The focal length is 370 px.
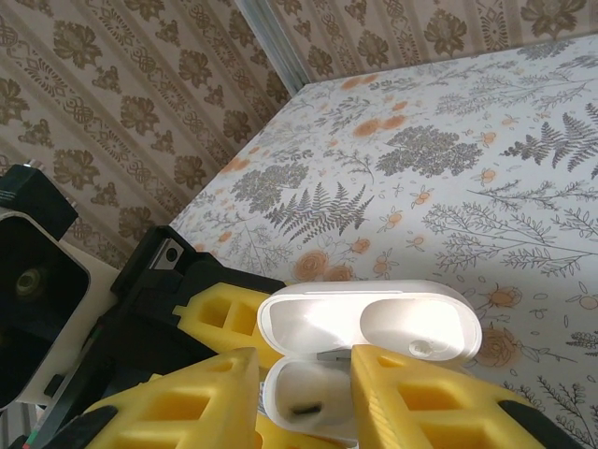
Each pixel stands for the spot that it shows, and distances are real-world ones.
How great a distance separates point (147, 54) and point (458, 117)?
53.3 centimetres

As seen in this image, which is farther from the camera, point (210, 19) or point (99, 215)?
point (210, 19)

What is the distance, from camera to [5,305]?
0.090 m

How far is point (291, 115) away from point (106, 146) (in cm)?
33.4

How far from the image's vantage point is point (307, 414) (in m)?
0.099

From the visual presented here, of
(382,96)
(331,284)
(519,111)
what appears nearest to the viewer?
(331,284)

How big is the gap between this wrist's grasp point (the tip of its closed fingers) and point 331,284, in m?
0.022

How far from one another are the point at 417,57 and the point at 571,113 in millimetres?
331

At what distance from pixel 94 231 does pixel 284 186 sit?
0.362 m

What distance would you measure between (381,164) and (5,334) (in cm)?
40.3

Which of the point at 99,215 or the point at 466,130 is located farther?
the point at 99,215

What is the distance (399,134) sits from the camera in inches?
18.36

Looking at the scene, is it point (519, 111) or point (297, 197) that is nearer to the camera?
point (519, 111)

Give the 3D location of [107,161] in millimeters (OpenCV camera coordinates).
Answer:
(-337, -109, 630)

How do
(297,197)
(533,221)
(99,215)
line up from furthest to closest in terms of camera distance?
(99,215) → (297,197) → (533,221)

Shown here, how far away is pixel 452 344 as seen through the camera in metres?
0.089

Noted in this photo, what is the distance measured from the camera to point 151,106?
660 millimetres

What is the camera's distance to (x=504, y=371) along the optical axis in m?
0.225

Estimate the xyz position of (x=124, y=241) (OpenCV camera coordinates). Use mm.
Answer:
(-327, 32, 670)

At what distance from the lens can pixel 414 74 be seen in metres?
0.560

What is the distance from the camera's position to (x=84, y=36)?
0.577m

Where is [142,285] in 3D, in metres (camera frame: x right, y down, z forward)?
(-0.061, 0.024, 0.140)

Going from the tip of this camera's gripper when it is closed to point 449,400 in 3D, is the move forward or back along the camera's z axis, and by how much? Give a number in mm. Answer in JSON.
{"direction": "back", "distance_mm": 24}

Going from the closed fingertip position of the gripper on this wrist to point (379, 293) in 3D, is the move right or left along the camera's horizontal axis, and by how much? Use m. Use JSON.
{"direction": "right", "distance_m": 0.018}

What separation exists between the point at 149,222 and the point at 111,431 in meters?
0.689

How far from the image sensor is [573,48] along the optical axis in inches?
16.05

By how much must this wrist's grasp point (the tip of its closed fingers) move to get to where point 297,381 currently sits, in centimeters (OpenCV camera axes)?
(-0.2, 0.9, 1.0)
